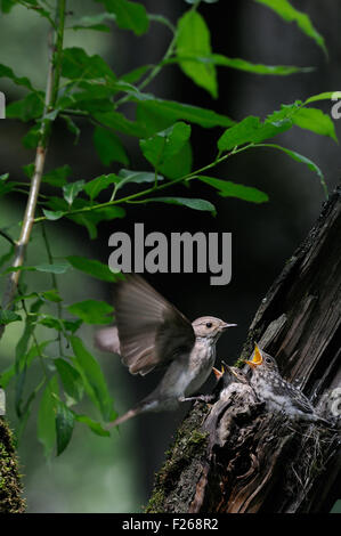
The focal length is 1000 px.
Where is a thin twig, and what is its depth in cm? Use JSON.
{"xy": [54, 281], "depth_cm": 85.0}
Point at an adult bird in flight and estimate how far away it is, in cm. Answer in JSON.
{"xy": [160, 344], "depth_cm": 81.4}
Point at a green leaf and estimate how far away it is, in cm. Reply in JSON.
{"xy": [244, 65], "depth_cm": 86.7}
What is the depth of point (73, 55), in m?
0.858
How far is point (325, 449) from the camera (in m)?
0.728
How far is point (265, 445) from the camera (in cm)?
71.7
